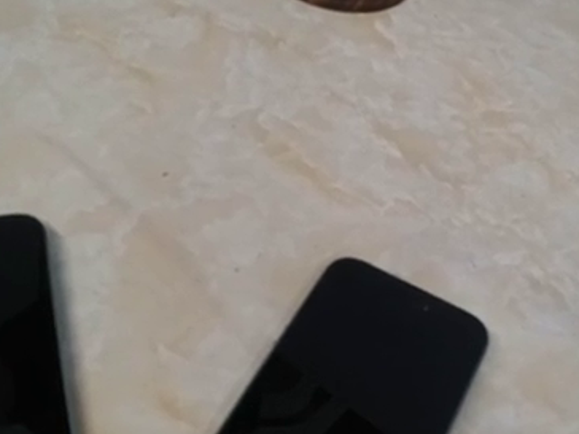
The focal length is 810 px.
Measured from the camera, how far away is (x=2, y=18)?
16.01 inches

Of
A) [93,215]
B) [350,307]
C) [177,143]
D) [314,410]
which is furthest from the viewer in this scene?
[177,143]

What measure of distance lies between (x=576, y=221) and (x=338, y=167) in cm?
11.7

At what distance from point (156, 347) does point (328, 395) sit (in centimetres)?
6.6

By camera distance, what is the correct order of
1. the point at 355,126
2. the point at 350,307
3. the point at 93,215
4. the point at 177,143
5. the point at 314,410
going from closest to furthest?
the point at 314,410 < the point at 350,307 < the point at 93,215 < the point at 177,143 < the point at 355,126

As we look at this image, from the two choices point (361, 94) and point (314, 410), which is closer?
point (314, 410)

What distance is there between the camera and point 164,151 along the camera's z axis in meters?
0.361

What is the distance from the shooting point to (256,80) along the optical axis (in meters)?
0.403

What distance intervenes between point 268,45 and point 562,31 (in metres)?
0.190

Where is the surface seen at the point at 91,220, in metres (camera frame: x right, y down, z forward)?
(-0.081, 0.001, 0.330)

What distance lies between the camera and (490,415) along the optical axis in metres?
0.297

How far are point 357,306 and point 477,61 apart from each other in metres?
0.197

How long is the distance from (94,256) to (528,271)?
0.185 m

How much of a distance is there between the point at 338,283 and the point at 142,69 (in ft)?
0.510

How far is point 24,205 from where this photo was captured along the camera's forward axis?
0.329 m

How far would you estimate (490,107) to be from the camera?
41.9 cm

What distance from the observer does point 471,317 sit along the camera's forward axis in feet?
1.029

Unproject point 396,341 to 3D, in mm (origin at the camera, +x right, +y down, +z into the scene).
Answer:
(41, 47, 303)

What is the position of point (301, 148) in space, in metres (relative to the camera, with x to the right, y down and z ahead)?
(0.005, -0.032, 0.375)

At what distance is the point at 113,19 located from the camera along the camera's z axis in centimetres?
41.8

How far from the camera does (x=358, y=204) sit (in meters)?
0.358

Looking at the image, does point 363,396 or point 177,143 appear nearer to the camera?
point 363,396

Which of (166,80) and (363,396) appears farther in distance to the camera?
(166,80)
